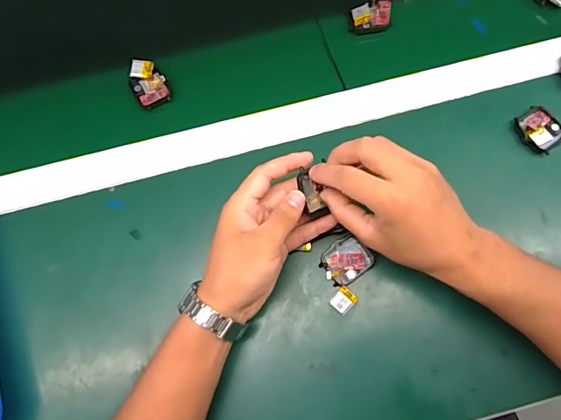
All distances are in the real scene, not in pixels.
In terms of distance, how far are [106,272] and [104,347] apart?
6.9 cm

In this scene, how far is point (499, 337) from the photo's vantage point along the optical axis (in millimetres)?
351

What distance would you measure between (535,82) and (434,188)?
0.227 meters

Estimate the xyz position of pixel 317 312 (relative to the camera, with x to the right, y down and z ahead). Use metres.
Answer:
(0.035, 0.094, 0.382)

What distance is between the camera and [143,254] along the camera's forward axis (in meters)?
0.423

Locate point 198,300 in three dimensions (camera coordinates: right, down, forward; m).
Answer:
(-0.062, 0.070, 0.330)

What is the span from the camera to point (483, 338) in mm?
355

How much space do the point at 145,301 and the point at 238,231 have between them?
0.143 meters

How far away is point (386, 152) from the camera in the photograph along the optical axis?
302 mm

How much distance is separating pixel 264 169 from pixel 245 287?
0.098 meters

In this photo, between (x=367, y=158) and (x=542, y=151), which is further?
(x=542, y=151)

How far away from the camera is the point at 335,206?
1.114 feet

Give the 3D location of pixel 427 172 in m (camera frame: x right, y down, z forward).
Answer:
(0.106, -0.027, 0.294)

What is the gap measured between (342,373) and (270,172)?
18.8 centimetres

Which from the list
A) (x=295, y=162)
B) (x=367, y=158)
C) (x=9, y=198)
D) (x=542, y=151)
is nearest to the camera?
(x=367, y=158)

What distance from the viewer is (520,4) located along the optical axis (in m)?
0.463

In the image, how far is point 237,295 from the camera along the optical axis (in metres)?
0.321

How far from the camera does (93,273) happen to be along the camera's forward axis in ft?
1.353

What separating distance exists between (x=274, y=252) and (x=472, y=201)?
0.725 ft

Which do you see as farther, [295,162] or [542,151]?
[542,151]

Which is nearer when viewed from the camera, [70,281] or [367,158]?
[367,158]

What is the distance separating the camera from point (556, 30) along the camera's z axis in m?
0.447

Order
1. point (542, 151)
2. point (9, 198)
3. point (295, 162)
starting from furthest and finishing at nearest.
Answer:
point (9, 198) > point (542, 151) > point (295, 162)
